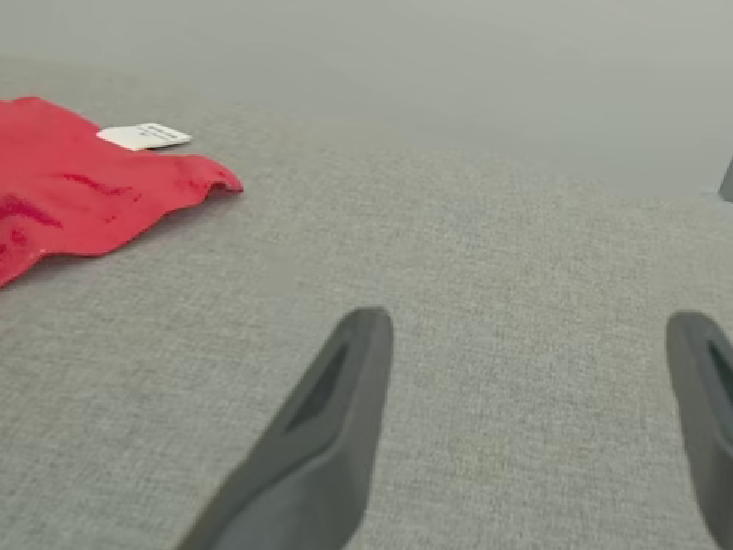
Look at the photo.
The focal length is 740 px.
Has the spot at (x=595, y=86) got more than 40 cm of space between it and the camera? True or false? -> True
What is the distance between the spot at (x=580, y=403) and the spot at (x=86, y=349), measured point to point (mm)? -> 150 mm
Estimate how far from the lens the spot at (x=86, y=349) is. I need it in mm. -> 242 mm
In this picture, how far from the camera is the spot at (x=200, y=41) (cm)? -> 72.8 cm
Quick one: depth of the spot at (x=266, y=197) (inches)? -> 12.9 in
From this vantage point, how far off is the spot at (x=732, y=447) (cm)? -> 7.2 cm
